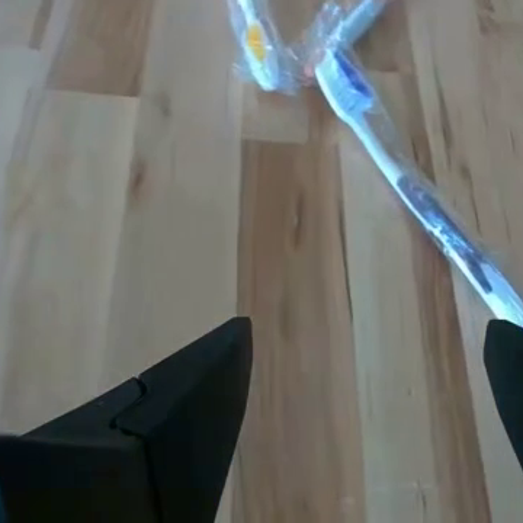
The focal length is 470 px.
planar TCP move to the toothbrush near (347,89):
left 0.4cm and up 5.8cm
the toothbrush near (347,89) forward offset from fingertips along the gripper's pointing direction:
12.0cm
